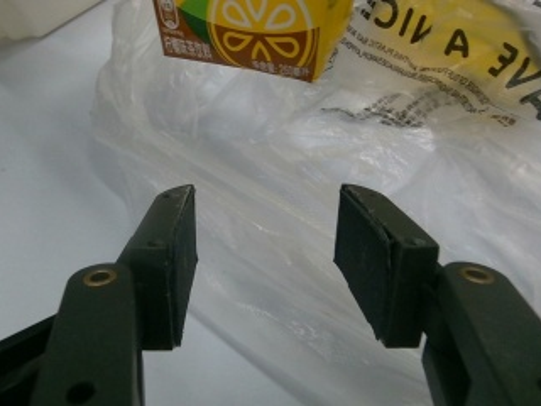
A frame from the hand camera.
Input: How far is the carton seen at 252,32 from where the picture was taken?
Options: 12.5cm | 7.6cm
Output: 12.5cm
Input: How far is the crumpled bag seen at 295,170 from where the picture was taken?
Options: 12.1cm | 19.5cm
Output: 19.5cm
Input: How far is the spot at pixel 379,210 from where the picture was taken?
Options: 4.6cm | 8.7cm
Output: 8.7cm
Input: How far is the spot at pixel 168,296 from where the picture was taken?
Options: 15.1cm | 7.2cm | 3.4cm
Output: 7.2cm
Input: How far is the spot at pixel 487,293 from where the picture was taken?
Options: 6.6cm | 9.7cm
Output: 6.6cm
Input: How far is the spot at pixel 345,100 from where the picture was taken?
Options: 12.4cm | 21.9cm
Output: 21.9cm
